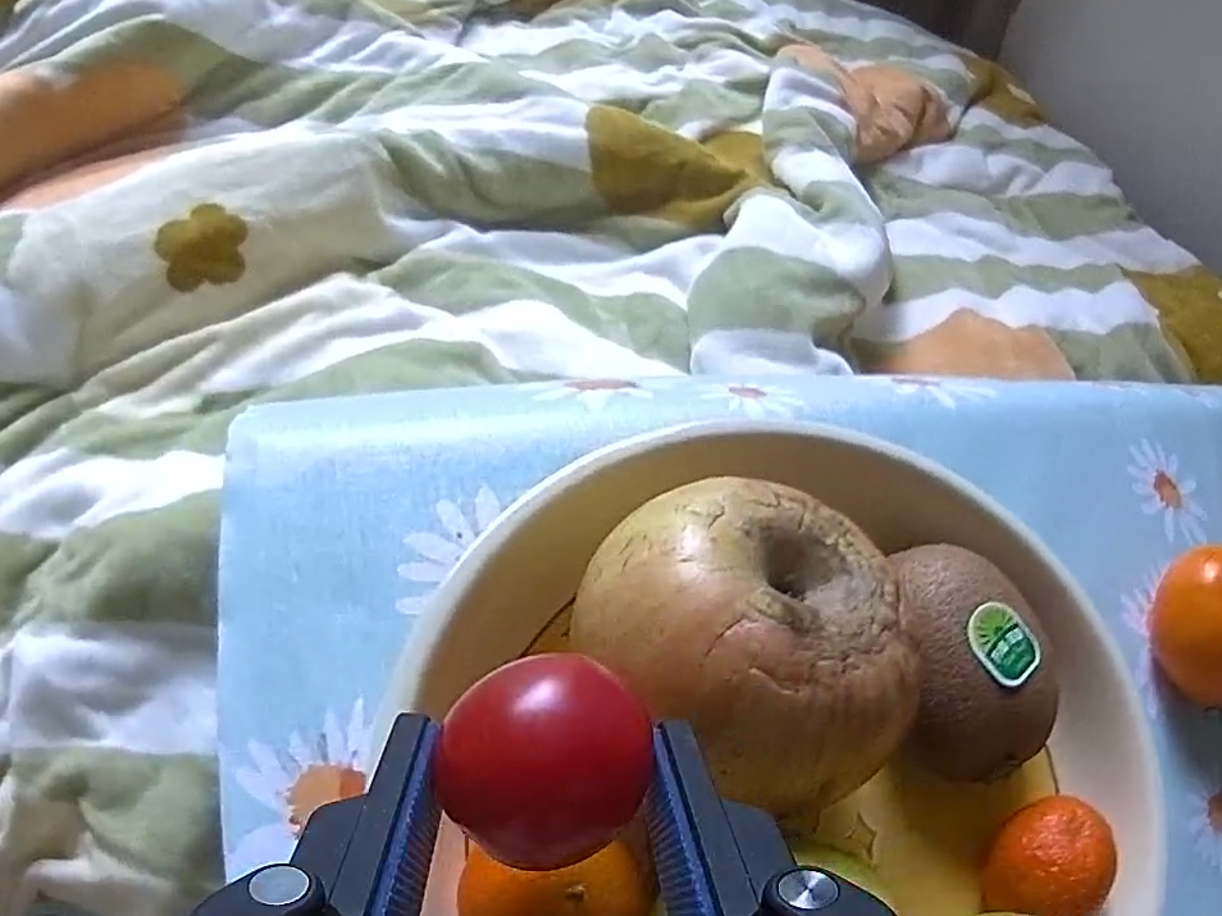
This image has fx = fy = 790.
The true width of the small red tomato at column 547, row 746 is 3cm.
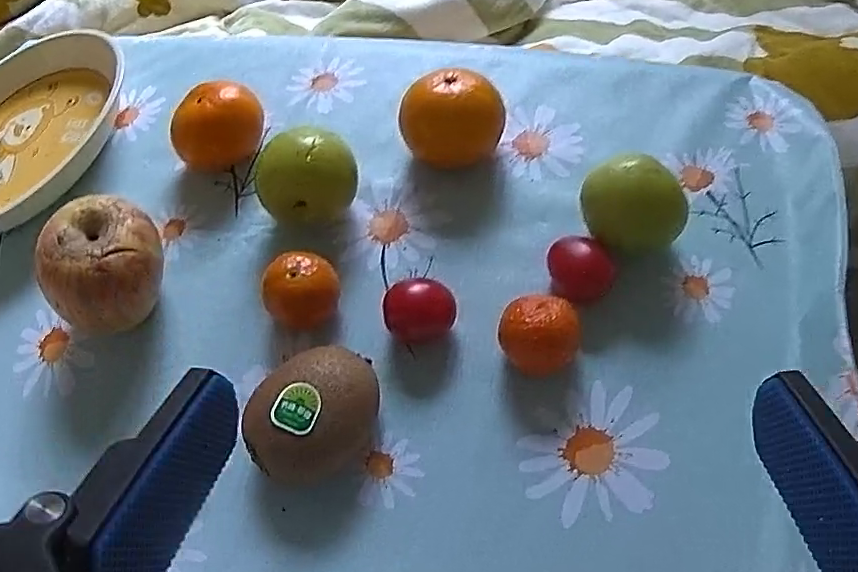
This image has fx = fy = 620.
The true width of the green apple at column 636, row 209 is 5cm.
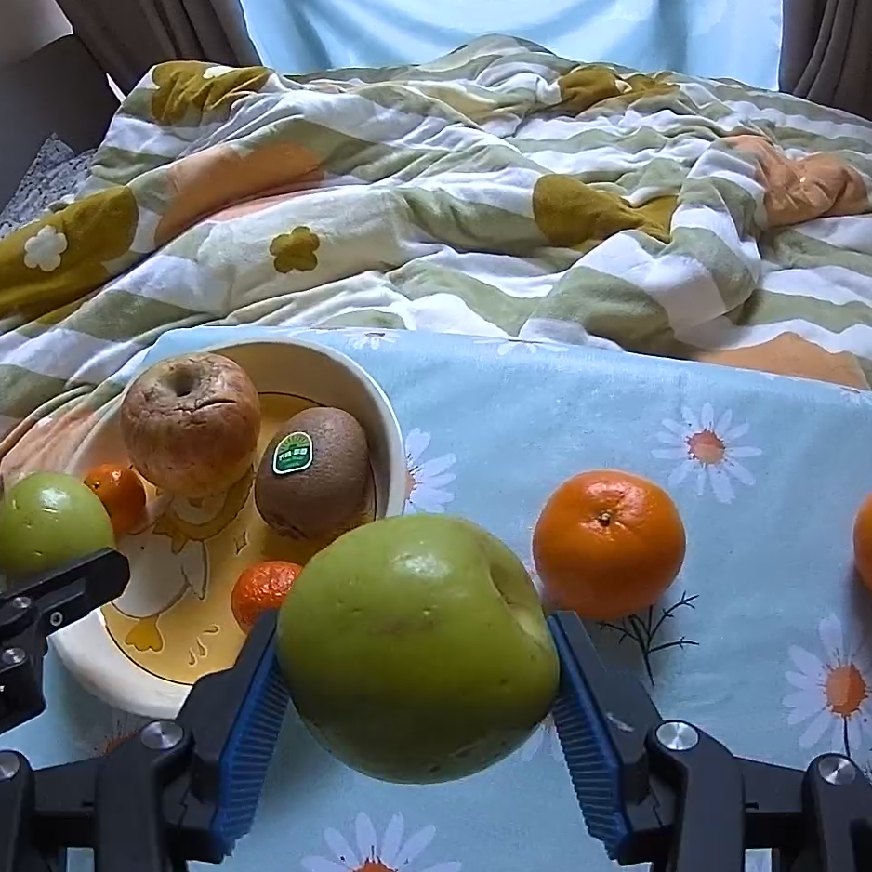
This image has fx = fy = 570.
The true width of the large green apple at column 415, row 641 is 5cm.
